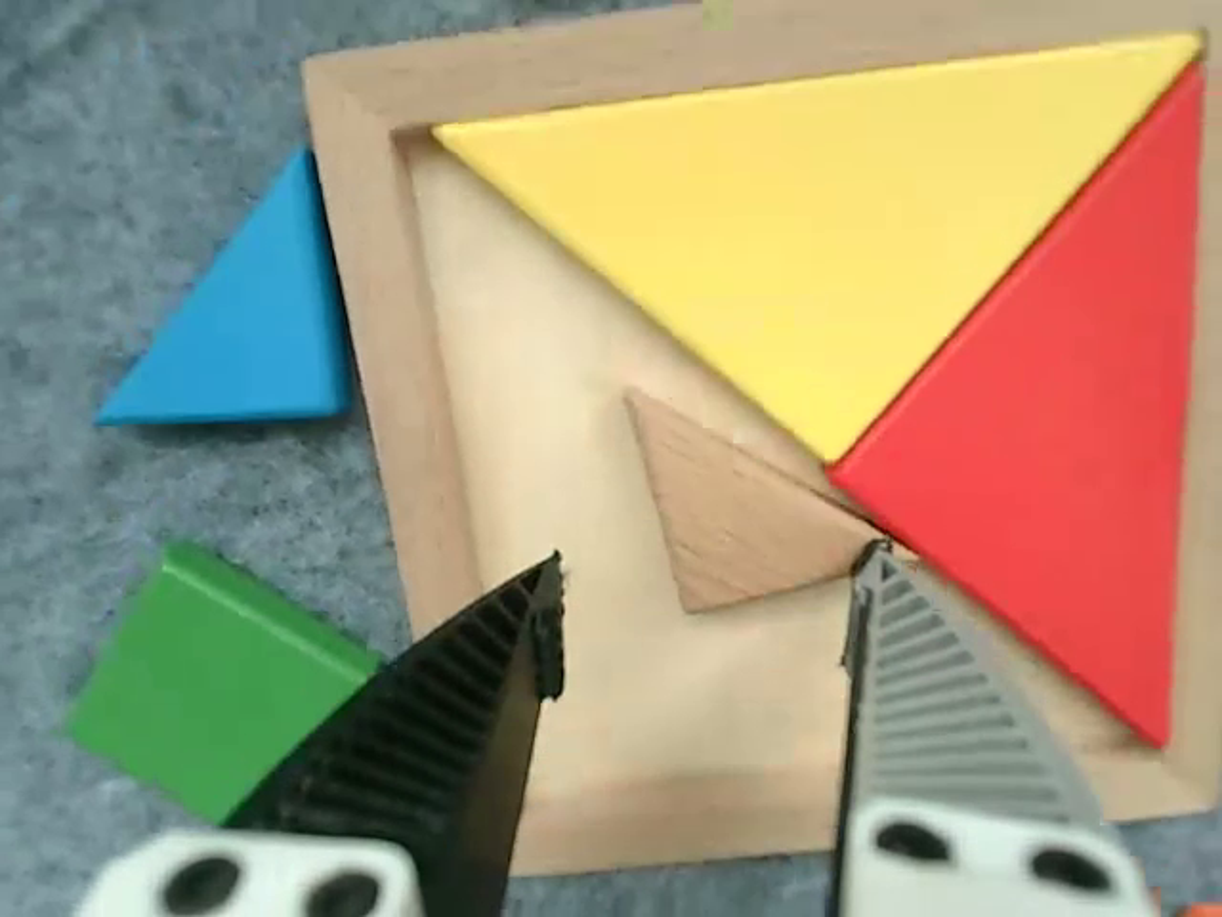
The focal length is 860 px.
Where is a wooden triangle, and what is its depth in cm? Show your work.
Position in the image: (734, 514)
Edges: (680, 599), (757, 456)
Span in pixels = √((757 - 680)² + (599 - 456)²) = 162 px
Physical span ≈ 2.5 cm
Distance from the camera = focal length × physical span / span in pixels = 860 × 2.5 / 162 = 13.3 cm
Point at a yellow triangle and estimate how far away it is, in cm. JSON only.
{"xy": [823, 209], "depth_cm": 11.0}
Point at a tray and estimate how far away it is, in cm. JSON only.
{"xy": [571, 75], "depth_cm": 10.7}
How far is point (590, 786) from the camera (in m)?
0.140
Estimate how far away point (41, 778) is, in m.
0.143
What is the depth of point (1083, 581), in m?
0.122
